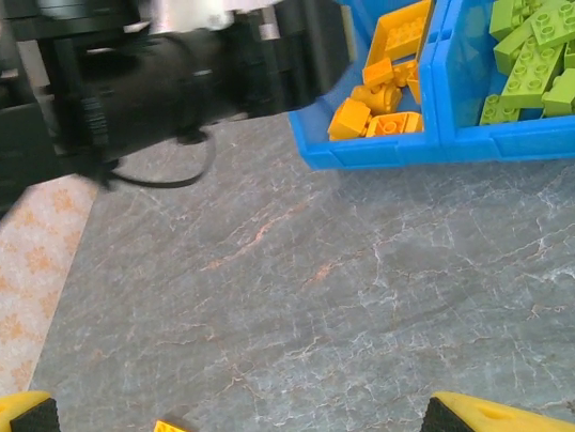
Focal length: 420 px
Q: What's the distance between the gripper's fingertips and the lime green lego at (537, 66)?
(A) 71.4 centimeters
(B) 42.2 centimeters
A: (B) 42.2 centimeters
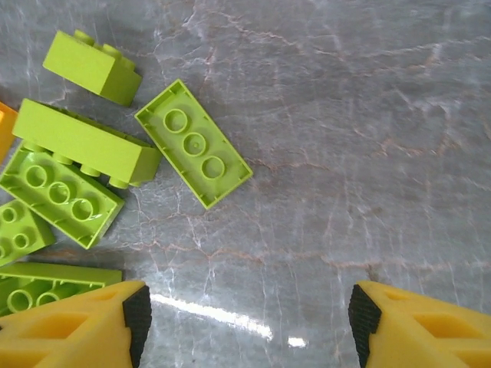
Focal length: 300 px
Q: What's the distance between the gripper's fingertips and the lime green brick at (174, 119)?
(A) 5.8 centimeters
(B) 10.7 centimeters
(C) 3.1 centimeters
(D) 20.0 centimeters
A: (B) 10.7 centimeters
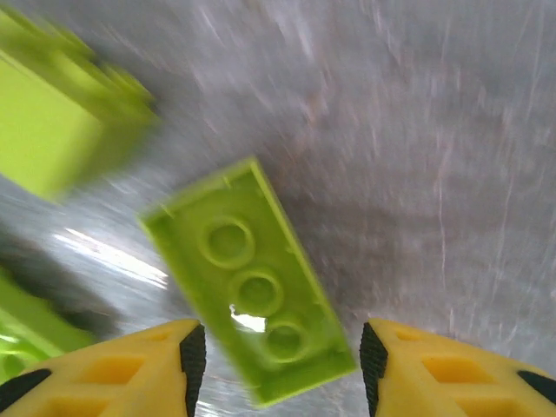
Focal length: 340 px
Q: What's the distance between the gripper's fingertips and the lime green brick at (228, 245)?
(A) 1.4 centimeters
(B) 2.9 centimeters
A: (B) 2.9 centimeters
